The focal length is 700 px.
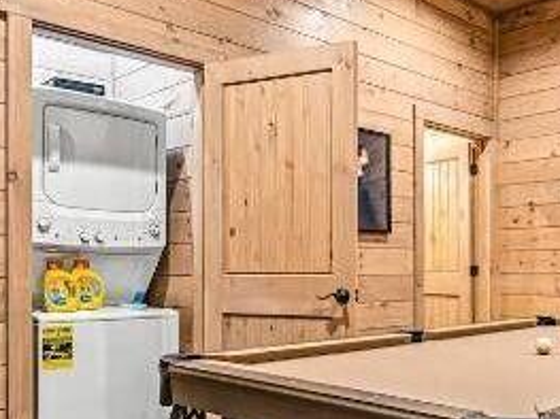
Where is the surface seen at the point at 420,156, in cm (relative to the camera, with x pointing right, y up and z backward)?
(92, 34, -454)

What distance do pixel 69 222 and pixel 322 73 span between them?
4.55 feet

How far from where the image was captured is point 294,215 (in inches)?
128

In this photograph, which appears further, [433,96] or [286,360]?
[433,96]

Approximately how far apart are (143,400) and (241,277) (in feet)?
2.56

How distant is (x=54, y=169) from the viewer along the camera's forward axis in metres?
3.47

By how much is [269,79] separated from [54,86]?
1.08m

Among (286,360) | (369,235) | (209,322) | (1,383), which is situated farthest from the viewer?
(369,235)

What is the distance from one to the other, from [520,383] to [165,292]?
2.62m

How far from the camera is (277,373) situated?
1806 mm

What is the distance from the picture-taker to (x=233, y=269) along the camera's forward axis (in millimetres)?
3372

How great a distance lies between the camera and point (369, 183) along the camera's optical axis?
14.2 ft

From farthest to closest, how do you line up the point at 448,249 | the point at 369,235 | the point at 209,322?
1. the point at 448,249
2. the point at 369,235
3. the point at 209,322

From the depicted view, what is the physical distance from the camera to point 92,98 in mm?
3633

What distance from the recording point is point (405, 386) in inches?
63.0

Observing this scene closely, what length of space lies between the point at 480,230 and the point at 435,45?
4.54 ft

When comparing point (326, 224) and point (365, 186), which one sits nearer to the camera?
point (326, 224)

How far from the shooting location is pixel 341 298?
10.1 feet

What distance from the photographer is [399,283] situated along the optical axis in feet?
14.5

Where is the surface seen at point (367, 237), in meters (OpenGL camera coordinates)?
(0.54, -0.17, -4.29)

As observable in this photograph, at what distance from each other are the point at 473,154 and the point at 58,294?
3131 millimetres

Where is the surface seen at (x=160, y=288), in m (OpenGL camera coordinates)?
(-0.65, -0.44, -3.98)

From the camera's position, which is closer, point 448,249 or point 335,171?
point 335,171
